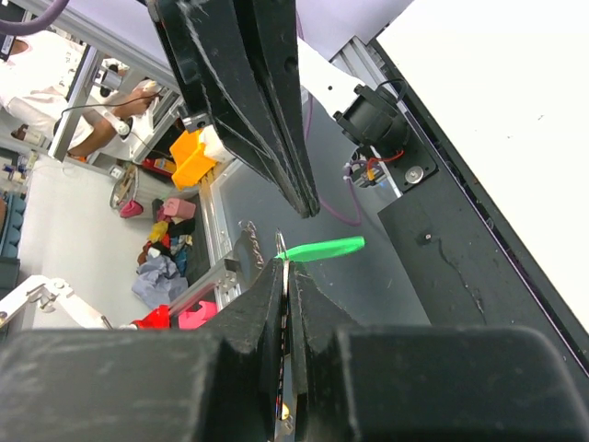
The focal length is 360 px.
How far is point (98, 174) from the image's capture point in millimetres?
2784

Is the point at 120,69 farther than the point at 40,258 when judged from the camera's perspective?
No

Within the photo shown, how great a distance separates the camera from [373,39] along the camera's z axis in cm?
74.6

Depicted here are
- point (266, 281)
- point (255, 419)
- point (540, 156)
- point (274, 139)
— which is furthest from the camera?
point (540, 156)

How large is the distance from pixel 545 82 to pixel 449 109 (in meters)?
0.130

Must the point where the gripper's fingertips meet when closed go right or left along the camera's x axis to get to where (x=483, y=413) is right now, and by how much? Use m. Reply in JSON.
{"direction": "right", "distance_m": 0.018}

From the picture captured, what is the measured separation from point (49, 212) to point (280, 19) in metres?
2.685

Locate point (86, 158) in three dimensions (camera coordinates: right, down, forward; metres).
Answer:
(-1.551, -0.459, 2.710)

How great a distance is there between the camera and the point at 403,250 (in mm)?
568

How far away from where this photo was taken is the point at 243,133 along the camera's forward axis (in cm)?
21.4

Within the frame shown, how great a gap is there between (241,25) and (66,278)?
2415 mm

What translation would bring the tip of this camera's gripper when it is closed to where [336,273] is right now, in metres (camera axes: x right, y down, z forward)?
(0.081, 0.078, 0.501)

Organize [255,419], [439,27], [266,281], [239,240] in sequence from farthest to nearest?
[239,240] → [439,27] → [266,281] → [255,419]

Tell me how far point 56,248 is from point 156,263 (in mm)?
599

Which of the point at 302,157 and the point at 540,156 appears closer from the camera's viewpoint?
the point at 302,157

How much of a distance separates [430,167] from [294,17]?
0.455m

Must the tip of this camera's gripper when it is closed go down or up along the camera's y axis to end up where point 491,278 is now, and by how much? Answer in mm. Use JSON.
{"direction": "down", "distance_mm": 59}

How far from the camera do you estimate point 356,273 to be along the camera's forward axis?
62.1 centimetres

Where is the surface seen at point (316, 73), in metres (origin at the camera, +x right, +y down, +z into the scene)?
(0.033, -0.208, 0.513)

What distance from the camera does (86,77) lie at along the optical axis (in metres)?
0.790

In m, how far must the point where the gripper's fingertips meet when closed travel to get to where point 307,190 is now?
0.064

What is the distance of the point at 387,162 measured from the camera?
2.050ft

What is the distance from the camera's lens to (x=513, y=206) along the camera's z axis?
0.479m

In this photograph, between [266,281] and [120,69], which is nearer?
[266,281]

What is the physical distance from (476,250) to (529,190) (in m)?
0.103

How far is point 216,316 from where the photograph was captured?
0.085 meters

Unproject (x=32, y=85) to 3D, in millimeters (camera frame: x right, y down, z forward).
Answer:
(-852, -441, 1174)
